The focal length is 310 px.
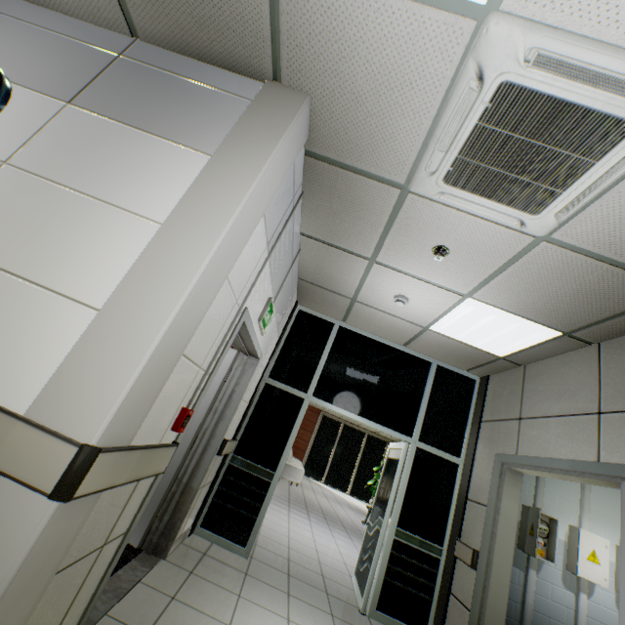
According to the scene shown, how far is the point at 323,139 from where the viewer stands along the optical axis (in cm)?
216

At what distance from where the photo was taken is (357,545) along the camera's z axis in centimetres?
663

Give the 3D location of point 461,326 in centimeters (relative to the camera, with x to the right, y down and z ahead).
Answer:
(174, 17, 366)

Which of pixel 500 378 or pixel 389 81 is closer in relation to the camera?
pixel 389 81

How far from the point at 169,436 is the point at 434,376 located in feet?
12.9

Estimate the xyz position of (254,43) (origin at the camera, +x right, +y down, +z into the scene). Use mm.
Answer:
(-332, -1535, 1783)

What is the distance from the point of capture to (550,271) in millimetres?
2424

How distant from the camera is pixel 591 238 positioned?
2.04 meters

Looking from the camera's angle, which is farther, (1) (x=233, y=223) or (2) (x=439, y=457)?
(2) (x=439, y=457)

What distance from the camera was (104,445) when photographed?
1.22 meters

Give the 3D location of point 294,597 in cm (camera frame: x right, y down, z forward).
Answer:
(-19, 304, 333)

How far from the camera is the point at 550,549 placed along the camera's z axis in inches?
150

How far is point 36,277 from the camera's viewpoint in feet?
4.58

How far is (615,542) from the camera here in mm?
3963

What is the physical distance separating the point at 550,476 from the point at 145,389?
3.71 metres

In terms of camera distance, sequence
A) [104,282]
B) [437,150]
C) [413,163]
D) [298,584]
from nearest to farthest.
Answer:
[104,282] → [437,150] → [413,163] → [298,584]

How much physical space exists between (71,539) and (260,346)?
93.4 inches

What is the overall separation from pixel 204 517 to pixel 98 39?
4.70 metres

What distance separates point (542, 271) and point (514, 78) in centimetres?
155

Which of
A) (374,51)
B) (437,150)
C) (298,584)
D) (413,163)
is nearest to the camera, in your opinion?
(374,51)

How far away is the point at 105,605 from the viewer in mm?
2125

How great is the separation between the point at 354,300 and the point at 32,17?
11.9 feet

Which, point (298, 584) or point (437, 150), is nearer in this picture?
point (437, 150)
